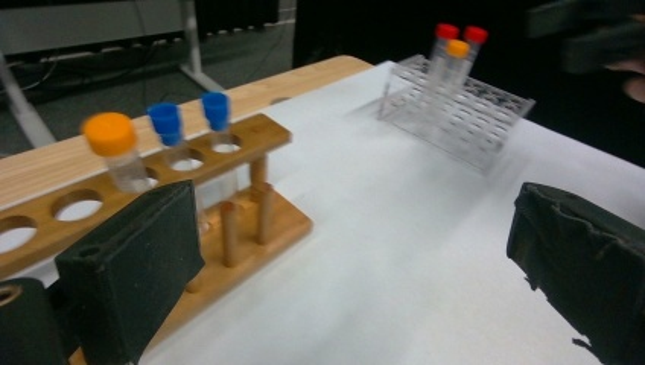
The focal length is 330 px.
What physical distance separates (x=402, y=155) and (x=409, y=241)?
5.07 inches

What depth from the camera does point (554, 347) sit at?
23.4 centimetres

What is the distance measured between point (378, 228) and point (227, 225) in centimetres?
14.6

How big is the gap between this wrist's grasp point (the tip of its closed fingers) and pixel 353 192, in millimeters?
219

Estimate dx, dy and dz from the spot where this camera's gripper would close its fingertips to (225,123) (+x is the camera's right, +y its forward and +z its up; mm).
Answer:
(-69, 90, 43)

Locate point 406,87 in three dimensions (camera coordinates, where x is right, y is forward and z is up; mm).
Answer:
(104, 398, 115)

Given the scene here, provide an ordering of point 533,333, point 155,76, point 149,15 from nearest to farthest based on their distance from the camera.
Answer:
1. point 533,333
2. point 149,15
3. point 155,76

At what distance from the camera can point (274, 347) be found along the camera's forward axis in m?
0.21

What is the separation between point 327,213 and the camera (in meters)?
0.30

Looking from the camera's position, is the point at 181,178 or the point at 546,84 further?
the point at 546,84

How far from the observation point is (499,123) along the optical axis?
0.34 m

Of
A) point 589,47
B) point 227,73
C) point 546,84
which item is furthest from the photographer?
point 227,73

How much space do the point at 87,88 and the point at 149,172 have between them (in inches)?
67.98

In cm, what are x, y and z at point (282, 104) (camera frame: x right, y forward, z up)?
(-5.3, 44.5, 10.6)

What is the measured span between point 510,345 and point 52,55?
2119mm

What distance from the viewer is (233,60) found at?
1.98 metres

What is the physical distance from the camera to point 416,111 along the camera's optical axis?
411mm

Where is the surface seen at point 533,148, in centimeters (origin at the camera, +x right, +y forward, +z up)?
(28.7, 44.4, 4.6)

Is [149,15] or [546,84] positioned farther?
[149,15]

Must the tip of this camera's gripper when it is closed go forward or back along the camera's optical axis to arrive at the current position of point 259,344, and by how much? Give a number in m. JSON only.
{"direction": "forward", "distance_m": 0.097}

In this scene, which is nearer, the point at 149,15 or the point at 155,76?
the point at 149,15

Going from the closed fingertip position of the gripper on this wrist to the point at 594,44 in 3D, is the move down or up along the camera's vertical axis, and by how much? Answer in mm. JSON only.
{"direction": "up", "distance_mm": 98}

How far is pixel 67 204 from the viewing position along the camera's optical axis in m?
0.17

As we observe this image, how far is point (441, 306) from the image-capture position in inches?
9.74

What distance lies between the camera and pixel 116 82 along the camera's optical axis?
5.263 feet

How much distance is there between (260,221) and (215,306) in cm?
6.5

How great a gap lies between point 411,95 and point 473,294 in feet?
0.79
